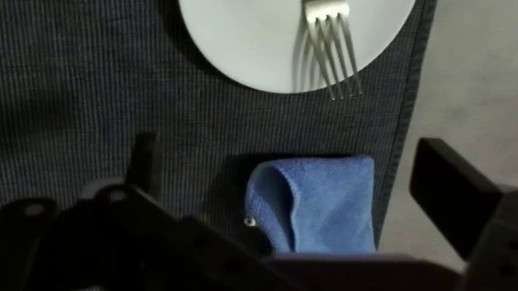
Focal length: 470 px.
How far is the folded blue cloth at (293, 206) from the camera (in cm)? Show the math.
Physical span ≈ 8.8 cm
Edge pixels: (244, 208), (371, 205)
Apparent span = √((371 − 244)² + (208 − 205)²) = 127 px
Depth = focal length × physical span / apparent span = 470 × 8.8 / 127 = 32.6 cm
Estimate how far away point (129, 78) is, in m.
0.287
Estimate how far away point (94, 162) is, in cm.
30.9
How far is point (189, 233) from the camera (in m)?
0.093
